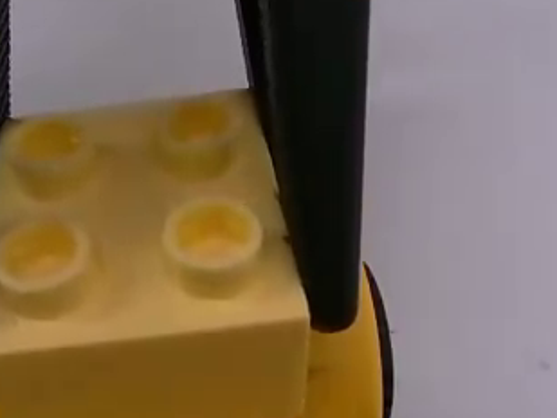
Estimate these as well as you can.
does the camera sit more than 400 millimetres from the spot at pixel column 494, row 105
No
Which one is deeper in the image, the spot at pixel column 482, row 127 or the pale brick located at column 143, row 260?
spot at pixel column 482, row 127
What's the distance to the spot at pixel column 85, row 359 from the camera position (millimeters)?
68
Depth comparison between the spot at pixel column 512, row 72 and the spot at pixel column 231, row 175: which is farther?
spot at pixel column 512, row 72
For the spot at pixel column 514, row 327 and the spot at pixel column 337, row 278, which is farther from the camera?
spot at pixel column 514, row 327
